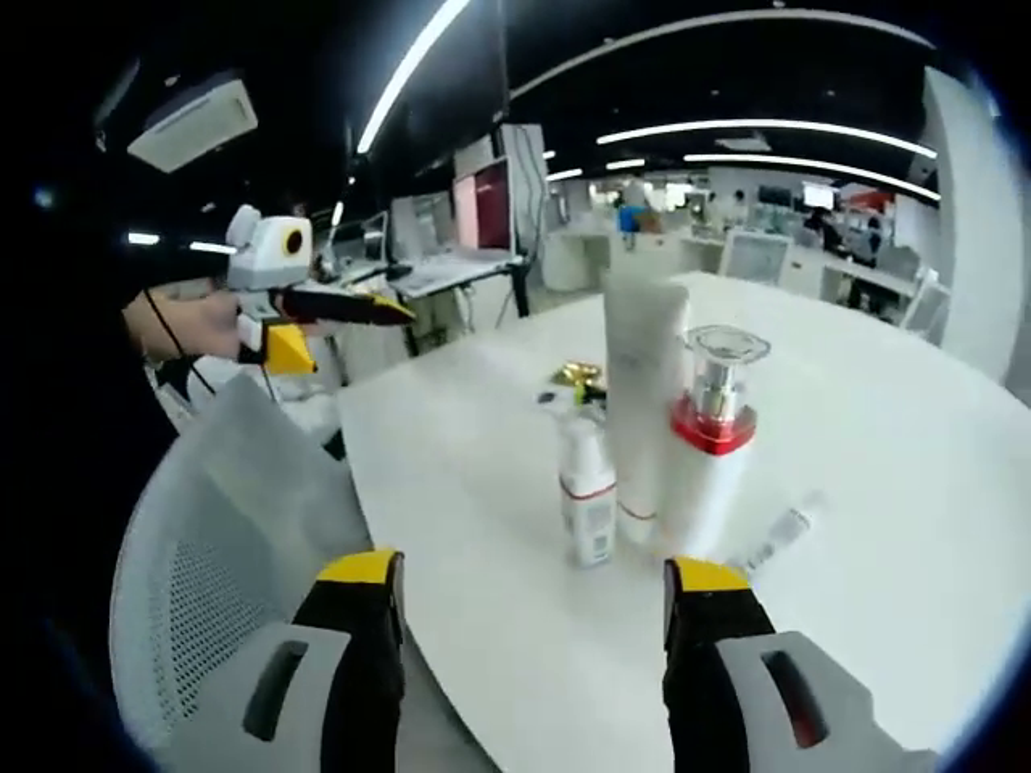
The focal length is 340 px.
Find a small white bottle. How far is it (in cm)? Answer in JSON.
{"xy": [585, 466], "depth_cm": 17.3}
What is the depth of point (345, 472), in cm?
35.8
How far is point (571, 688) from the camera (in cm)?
14.7
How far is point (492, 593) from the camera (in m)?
0.214
